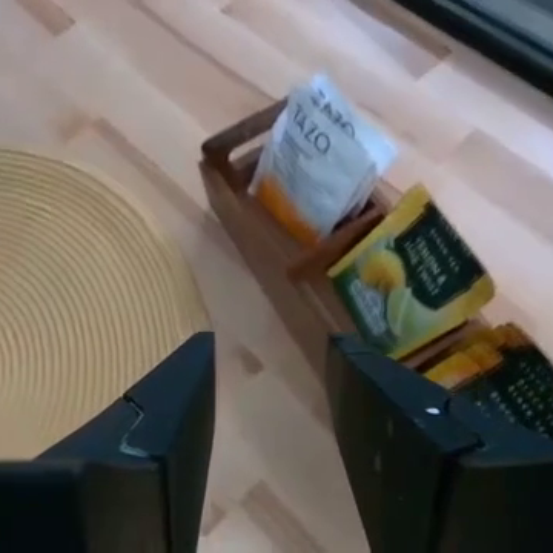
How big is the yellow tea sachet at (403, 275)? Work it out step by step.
Actual size ≈ 6.4 cm
Endpoints: (371, 232), (444, 331)
Size in pixels = √((444 − 371)² + (331 − 232)²) = 123 px
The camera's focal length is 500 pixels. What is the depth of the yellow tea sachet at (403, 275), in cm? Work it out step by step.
Depth = focal length × actual size ÷ size in pixels = 500 × 6.4 ÷ 123 = 26.0 cm
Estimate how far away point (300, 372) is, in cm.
29.3
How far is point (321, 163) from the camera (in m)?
0.264
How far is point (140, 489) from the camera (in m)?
0.048
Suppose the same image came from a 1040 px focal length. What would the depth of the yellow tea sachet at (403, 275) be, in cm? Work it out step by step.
Depth = focal length × actual size ÷ size in pixels = 1040 × 6.4 ÷ 123 = 54.1 cm
